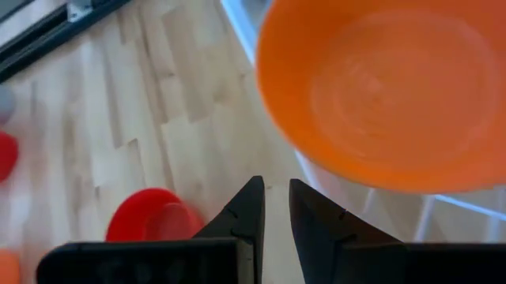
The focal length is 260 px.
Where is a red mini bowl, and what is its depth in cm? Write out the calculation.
Position in the image: (153, 217)
Endpoints: (114, 214), (198, 214)
Span in pixels = 198 - 114 = 84 px
Real span ~ 9.6 cm
Depth = focal length * real span / span in pixels = 260 * 9.6 / 84 = 29.7 cm
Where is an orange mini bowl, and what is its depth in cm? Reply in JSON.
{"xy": [380, 70], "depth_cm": 11.6}
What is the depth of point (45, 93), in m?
0.479
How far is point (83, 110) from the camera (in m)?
0.431
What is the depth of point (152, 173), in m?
0.350
